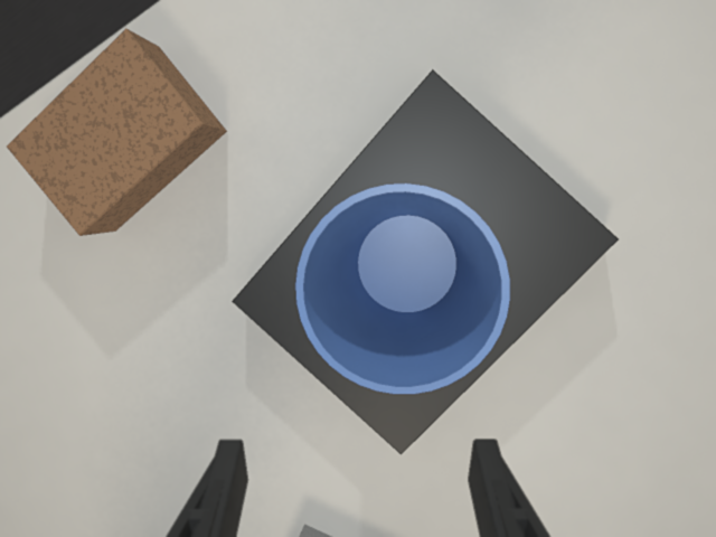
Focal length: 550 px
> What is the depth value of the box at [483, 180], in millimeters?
296 millimeters.
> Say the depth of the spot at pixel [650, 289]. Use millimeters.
322 millimeters.
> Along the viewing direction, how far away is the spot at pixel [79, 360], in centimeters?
37.0 centimeters.
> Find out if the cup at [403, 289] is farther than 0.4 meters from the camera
No.
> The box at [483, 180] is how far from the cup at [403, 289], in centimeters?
7.3 centimeters.
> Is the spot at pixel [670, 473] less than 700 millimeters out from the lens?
Yes.
